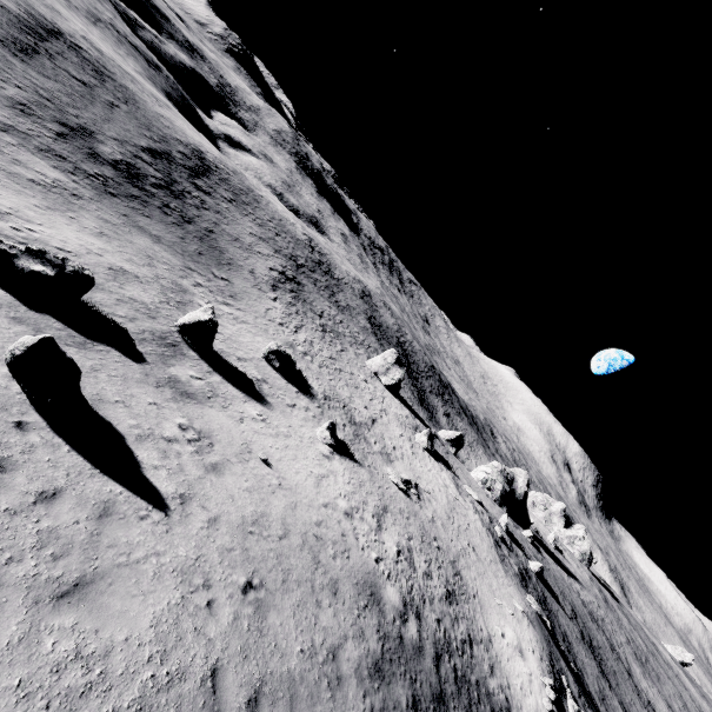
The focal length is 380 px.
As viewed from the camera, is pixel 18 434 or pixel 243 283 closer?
pixel 18 434

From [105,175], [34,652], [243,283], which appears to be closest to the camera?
[34,652]

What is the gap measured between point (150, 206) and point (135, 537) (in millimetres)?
33025

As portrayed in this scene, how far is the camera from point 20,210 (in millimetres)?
17631

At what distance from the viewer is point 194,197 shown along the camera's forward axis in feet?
142

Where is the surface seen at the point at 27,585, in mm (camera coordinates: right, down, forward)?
(-5389, 3760, 6181)

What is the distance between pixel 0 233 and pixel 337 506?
18150 mm

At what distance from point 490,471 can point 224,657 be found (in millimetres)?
57909

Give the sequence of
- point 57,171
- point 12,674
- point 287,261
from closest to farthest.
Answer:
1. point 12,674
2. point 57,171
3. point 287,261

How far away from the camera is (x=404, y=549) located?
19.8m

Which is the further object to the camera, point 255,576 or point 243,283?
point 243,283

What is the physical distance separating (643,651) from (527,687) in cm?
8202

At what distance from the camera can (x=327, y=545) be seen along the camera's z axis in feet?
47.1

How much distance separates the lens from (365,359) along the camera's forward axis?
190 ft

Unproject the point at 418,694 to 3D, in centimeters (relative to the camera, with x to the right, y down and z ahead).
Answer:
(199, 1085, 1228)

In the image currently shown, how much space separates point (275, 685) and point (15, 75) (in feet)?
137

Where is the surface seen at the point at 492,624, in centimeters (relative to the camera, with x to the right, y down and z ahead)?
(773, 1520, 2172)

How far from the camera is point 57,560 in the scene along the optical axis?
678 cm

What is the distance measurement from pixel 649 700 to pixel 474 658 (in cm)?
5641

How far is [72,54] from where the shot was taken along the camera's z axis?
1512 inches

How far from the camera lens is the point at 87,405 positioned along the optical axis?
10.5 metres

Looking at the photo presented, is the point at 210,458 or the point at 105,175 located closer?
the point at 210,458

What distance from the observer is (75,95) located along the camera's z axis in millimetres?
33692
